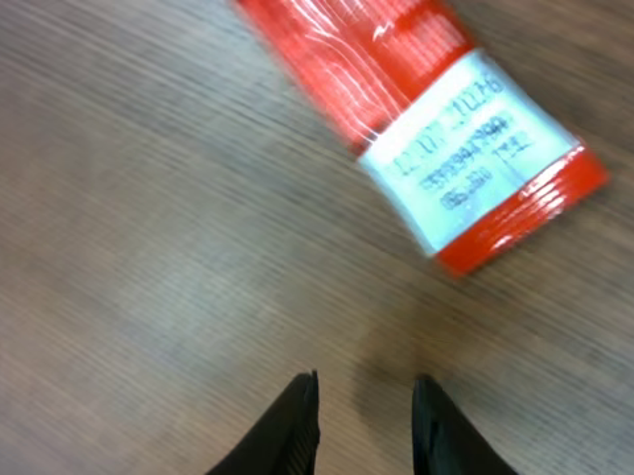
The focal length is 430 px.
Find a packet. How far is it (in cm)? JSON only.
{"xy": [382, 66], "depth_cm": 8.1}
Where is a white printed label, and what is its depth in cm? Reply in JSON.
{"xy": [464, 157], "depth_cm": 7.9}
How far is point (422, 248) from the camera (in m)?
0.094
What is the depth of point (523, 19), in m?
0.078
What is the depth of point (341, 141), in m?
0.093
